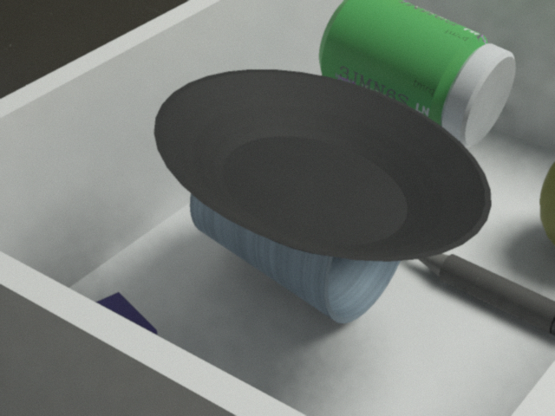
[request] Say whether pixel (258,409) is located less than 200 mm from the camera that shot this. Yes or no?
[reply] no
[request] Nearer to camera: the jar seen at (420,63), or pixel (45,367)?
[reply] pixel (45,367)
[request] Can you tell how far the plate seen at (323,165) is from the camera? Answer in millimetres.
[reply] 514
[request] So how far away from us is pixel (68,399) in this picture? Answer in millimetres.
[reply] 416
